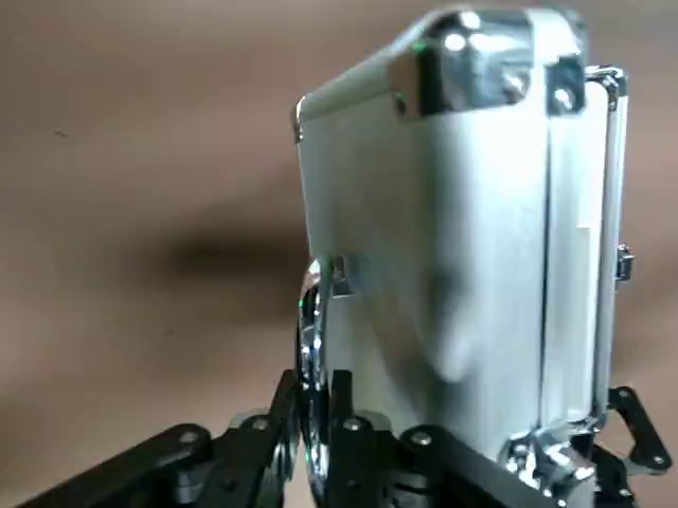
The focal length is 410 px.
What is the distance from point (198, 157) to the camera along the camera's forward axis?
36.3cm

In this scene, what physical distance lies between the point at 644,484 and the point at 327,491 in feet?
1.788

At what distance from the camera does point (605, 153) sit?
0.256 meters

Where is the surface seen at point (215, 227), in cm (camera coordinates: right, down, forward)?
(-11.6, -3.0, 38.0)

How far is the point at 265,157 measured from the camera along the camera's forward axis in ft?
1.191

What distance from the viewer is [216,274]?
15.46 inches

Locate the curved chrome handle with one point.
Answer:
(309, 339)

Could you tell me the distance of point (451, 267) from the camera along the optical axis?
5.36 inches

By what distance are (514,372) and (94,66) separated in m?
0.391

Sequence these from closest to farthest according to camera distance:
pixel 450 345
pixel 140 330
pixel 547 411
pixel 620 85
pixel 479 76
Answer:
1. pixel 479 76
2. pixel 450 345
3. pixel 547 411
4. pixel 620 85
5. pixel 140 330

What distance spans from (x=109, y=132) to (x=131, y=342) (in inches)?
7.98

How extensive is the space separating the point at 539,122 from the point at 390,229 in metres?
0.058

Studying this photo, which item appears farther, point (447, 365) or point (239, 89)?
point (239, 89)

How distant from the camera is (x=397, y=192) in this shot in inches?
5.51

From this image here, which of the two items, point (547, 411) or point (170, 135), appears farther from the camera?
point (170, 135)

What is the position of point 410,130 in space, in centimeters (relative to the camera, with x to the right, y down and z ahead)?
(2.2, -4.0, 12.8)

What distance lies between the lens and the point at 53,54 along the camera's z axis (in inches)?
13.43

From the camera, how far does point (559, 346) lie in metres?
0.216
